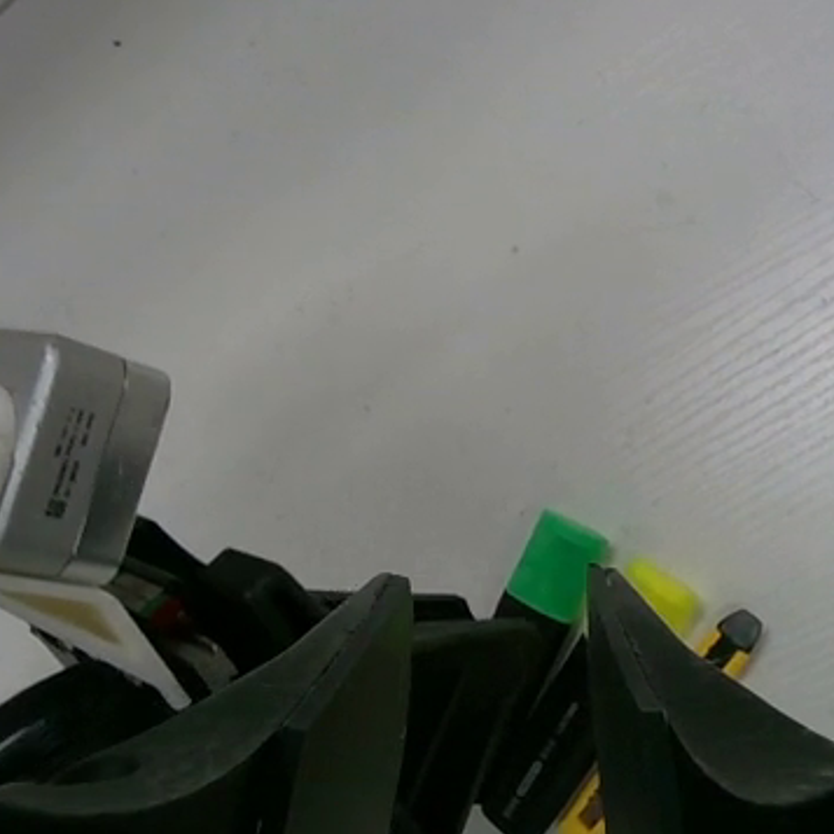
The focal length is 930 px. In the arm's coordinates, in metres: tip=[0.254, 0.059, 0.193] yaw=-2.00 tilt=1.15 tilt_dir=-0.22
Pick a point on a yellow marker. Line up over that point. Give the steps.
Yellow marker: pixel (730, 641)
Going straight down, the gripper lands at: (732, 635)
Error right in the picture ≈ -0.001 m
Error up in the picture ≈ -0.002 m
Picture right, in the arm's axes = (cos(yaw), sin(yaw)) = (cos(-2.00), sin(-2.00)) = (-0.416, -0.909)
Picture up, in the arm's axes = (-sin(yaw), cos(yaw)) = (0.909, -0.416)
Move = error right · picture right + error up · picture up = -0.001 · (-0.416, -0.909) + (-0.002) · (0.909, -0.416) = (-0.001, 0.002) m
Goal = tip + move = (0.254, 0.059) + (-0.001, 0.002) = (0.253, 0.061) m
Distance to move = √((-0.001)² + 0.002²) = 0.002 m
Lined up already (within 0.02 m)? 0.002 < 0.02, so yes
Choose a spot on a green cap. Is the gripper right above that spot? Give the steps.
Green cap: pixel (550, 580)
Going straight down, the gripper lands at: (732, 635)
Error right in the picture ≈ -0.060 m
Error up in the picture ≈ 0.020 m
Picture right, in the arm's axes = (cos(yaw), sin(yaw)) = (cos(-2.00), sin(-2.00)) = (-0.416, -0.909)
Picture up, in the arm's axes = (-sin(yaw), cos(yaw)) = (0.909, -0.416)
Move = error right · picture right + error up · picture up = -0.060 · (-0.416, -0.909) + 0.020 · (0.909, -0.416) = (0.043, 0.046) m
Goal = tip + move = (0.254, 0.059) + (0.043, 0.046) = (0.297, 0.105) m
Distance to move = √(0.043² + 0.046²) = 0.063 m
Lined up (within 0.02 m)? 0.063 ≥ 0.02, so no
